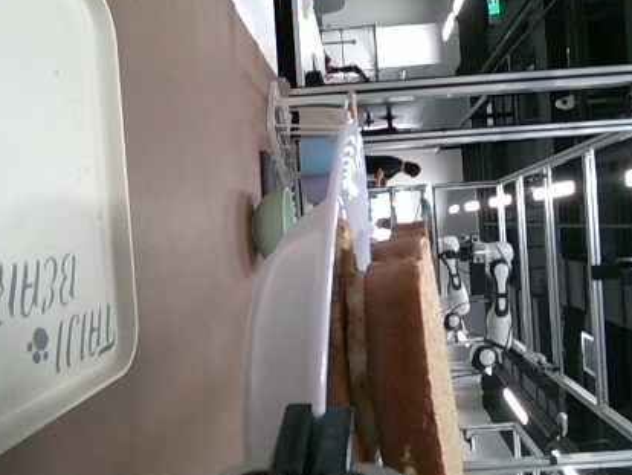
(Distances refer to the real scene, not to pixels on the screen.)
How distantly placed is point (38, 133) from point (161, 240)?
0.654 feet

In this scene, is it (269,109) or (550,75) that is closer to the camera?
(269,109)

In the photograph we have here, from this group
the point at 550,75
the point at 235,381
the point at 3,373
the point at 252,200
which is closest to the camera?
the point at 3,373

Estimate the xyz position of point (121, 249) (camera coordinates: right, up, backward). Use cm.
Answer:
(-13.9, -0.9, -43.3)

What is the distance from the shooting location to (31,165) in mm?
334

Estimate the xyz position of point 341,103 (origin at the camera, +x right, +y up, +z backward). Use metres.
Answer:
(0.053, 0.280, -1.231)

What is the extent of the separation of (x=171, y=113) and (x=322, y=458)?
505 mm

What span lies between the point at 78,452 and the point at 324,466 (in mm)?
289

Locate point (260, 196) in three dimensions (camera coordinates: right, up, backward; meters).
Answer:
(-0.096, 0.072, -1.046)

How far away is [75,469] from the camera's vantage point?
361mm

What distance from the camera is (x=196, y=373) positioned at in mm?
607

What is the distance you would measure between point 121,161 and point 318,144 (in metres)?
0.818

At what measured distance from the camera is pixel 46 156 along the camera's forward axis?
350 mm

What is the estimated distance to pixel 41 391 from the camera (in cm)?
33.1

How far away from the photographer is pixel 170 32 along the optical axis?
1.964ft

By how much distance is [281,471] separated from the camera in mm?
128

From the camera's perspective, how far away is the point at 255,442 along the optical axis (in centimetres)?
16.8

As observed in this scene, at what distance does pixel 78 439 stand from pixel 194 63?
44.7cm

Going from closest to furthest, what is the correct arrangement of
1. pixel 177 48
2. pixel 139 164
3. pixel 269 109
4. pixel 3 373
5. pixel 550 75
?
pixel 3 373 < pixel 139 164 < pixel 177 48 < pixel 269 109 < pixel 550 75

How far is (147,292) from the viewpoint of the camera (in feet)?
1.628

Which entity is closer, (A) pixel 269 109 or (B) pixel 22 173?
(B) pixel 22 173

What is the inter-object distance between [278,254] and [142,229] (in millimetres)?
326

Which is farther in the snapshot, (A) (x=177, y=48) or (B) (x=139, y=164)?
(A) (x=177, y=48)
